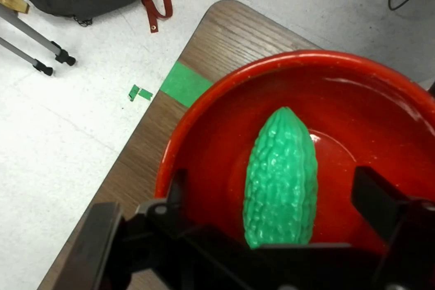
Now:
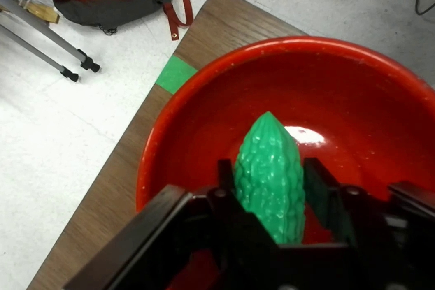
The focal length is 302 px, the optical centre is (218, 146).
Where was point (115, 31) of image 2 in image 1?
[90, 23]
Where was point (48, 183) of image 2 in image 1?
[24, 182]
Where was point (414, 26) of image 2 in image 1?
[387, 20]
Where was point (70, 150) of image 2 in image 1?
[46, 147]
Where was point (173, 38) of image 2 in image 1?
[152, 30]
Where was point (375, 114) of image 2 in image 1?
[381, 123]
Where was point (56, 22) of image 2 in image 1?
[26, 11]
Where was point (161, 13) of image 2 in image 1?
[139, 4]
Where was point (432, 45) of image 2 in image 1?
[404, 39]
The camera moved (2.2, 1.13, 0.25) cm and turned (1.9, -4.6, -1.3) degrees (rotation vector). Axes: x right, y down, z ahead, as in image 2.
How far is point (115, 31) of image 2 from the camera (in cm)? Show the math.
In image 1: (90, 23)
Lens distortion: small
Corrected for the turn = (90, 23) rotated by (-1.9, 4.6, 1.3) degrees = (122, 35)
Parallax in x = 122 - 115 = 7 px, too small to triangulate
Depth ≈ 101.4 cm
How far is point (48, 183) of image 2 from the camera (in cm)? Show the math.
In image 1: (24, 182)
Lens distortion: small
Corrected for the turn = (24, 182) rotated by (-1.9, 4.6, 1.3) degrees = (55, 186)
Parallax in x = 55 - 48 = 7 px, too small to triangulate
Depth ≈ 104.7 cm
